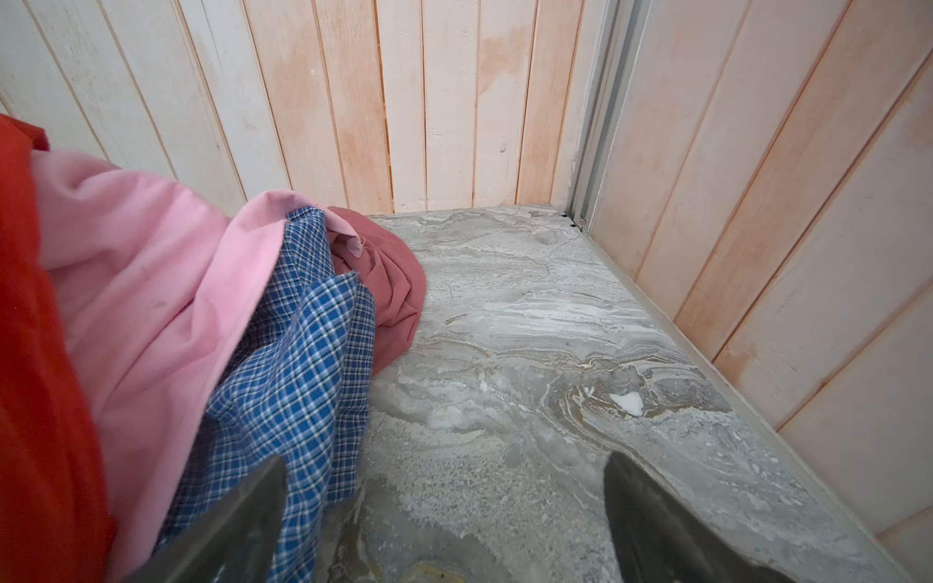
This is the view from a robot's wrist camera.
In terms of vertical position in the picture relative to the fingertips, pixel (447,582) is further down.
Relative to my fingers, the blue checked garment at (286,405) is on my left.
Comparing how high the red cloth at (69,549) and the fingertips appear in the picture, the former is lower.
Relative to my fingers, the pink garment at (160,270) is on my left.
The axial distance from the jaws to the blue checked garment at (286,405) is 3 centimeters.
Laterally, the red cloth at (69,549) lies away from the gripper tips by 12 centimeters to the left.
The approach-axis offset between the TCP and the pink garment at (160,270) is 11 centimeters.
